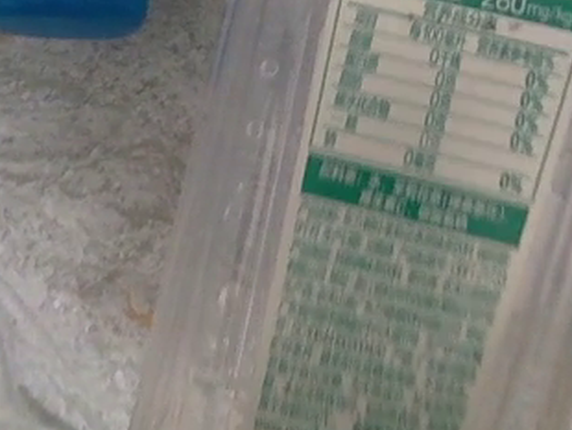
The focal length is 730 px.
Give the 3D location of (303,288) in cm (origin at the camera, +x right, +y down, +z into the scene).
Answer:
(0.2, 0.9, 8.8)

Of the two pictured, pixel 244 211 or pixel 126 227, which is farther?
pixel 126 227

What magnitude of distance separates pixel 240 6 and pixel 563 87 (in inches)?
1.63

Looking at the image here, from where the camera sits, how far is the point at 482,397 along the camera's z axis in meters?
0.086

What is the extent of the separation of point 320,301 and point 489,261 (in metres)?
0.020

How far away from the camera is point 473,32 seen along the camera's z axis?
8.4 centimetres

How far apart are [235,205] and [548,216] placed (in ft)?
0.124

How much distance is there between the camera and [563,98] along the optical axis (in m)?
0.083

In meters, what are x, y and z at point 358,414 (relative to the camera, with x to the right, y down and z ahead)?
(0.009, 0.024, 0.088)

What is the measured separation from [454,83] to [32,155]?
0.096m

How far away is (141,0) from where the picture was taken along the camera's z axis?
11.4 centimetres

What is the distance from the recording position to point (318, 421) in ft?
0.289

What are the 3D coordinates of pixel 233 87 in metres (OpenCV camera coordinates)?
(-0.007, -0.016, 0.093)

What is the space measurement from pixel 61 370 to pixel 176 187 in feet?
0.149

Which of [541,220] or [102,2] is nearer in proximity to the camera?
[541,220]

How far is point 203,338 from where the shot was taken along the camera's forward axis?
0.091m

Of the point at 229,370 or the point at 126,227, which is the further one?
the point at 126,227

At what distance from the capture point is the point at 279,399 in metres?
0.089

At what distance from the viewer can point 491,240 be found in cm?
8.5

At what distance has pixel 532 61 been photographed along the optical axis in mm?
84

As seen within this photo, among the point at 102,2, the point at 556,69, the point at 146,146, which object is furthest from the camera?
the point at 146,146

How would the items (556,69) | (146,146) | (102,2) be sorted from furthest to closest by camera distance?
1. (146,146)
2. (102,2)
3. (556,69)

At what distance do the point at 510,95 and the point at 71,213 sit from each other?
97 millimetres
